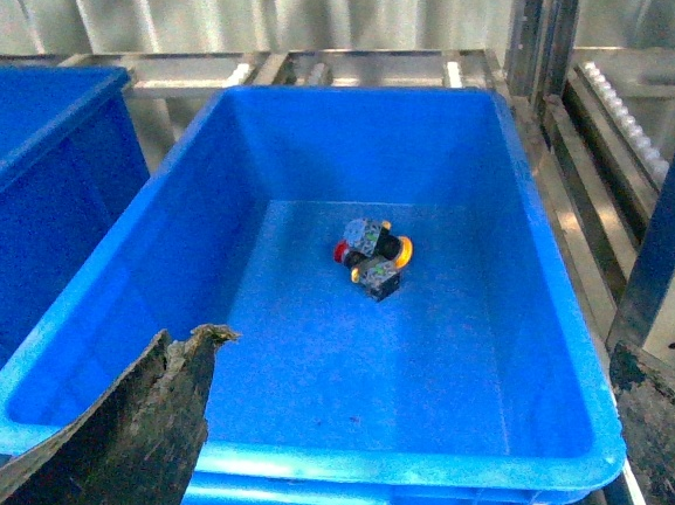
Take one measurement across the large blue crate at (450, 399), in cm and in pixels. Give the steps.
Physical span ≈ 34.1 cm
Edge pixels: (54, 303), (576, 303)
Apparent span = 576 - 54 = 522 px
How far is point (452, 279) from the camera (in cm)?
55.9
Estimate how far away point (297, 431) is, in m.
0.41
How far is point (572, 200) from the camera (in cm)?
71.4
